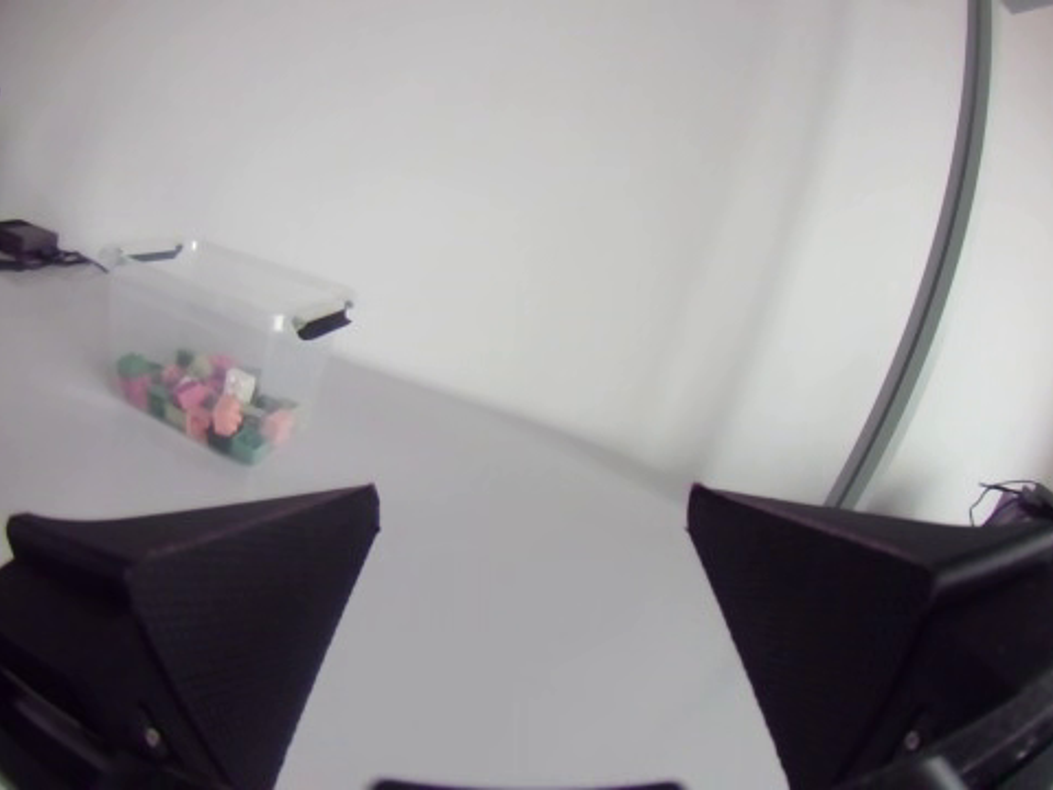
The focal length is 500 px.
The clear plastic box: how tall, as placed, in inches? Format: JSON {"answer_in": 7.0}
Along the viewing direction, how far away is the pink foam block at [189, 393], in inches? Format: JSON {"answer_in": 16.7}
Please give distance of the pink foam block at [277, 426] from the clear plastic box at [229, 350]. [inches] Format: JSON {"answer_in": 4.2}
